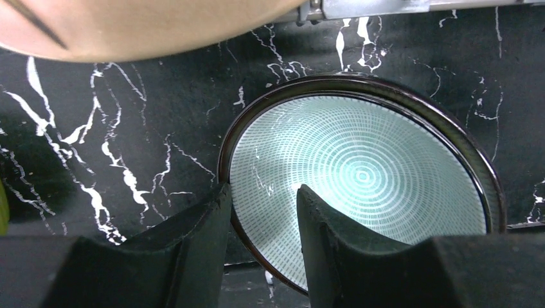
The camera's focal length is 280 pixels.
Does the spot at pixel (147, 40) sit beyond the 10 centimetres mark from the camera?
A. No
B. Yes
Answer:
A
